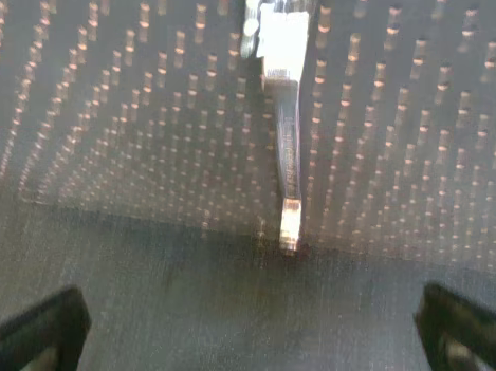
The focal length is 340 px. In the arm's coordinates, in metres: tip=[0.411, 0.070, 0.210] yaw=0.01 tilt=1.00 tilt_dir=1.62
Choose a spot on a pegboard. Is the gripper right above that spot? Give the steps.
Pegboard: at (104, 117)
Going straight down, the gripper lands at: (269, 357)
Error right in the image: about -0.100 m
Error up in the image: about 0.122 m
Image right, in the arm's axes = (cos(yaw), sin(yaw)) = (cos(0.01), sin(0.01)) = (1.000, 0.010)
Image up, in the arm's axes = (-sin(yaw), cos(yaw)) = (-0.010, 1.000)
Move = error right * image right + error up * image up = -0.100 * (1.000, 0.010) + 0.122 * (-0.010, 1.000) = (-0.101, 0.121) m
Target = tip + move = (0.411, 0.070) + (-0.101, 0.121) = (0.310, 0.191) m
Distance to move = sqrt((-0.101)^2 + 0.121^2) = 0.158 m
Lined up (within 0.02 m)? 0.158 >= 0.02, so no
